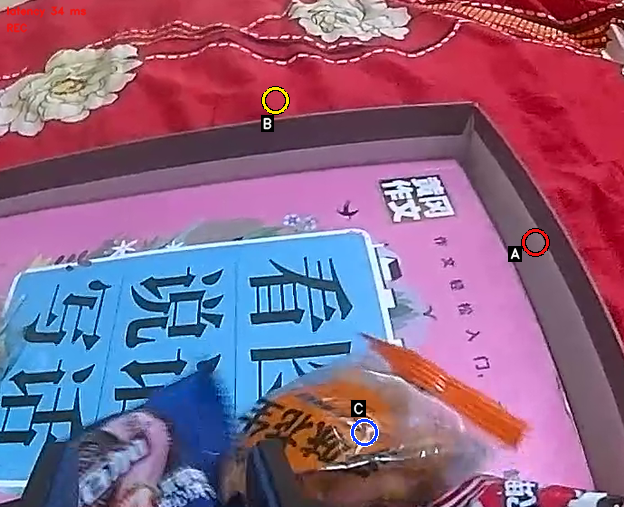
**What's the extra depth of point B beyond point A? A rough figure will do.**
11 cm

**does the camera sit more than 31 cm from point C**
nope

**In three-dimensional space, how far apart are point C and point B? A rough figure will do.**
23 cm

